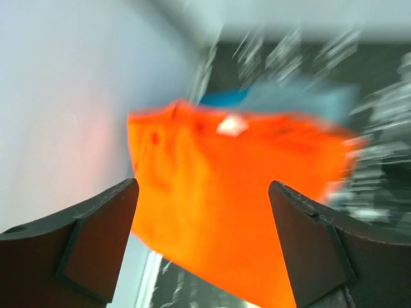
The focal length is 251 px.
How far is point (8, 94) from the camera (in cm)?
21.1
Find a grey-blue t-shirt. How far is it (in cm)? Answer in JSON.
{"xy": [302, 101], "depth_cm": 29.7}
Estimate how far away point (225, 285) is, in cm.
26.3
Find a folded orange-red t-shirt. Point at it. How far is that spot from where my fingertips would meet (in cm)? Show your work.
Where the fingertips would meet: at (203, 189), depth: about 14.9 cm
Folded orange-red t-shirt: at (224, 192), depth: about 27.5 cm
Forward = object depth - fingertip depth = 27.5 - 14.9 = 12.6 cm
Right of the fingertips: about 2.2 cm
Down from the fingertips: about 2.1 cm
Distance = sqrt(forward^2 + right^2 + down^2) = sqrt(12.6^2 + 2.2^2 + 2.1^2) = 13.0 cm
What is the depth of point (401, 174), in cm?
27.1
